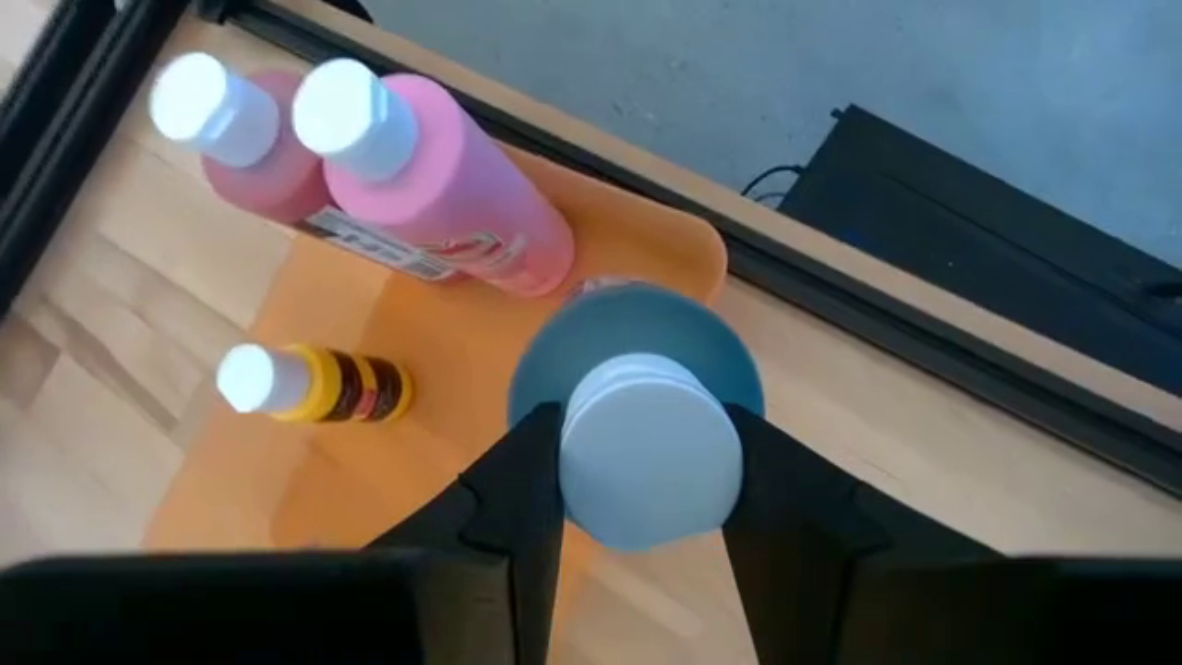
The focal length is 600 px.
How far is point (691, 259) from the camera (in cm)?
27.9
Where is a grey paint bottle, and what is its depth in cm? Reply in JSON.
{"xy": [639, 425], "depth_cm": 9.0}
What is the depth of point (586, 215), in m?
0.294
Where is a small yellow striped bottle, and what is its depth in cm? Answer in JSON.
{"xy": [314, 383], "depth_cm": 25.2}
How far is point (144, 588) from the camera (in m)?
0.034
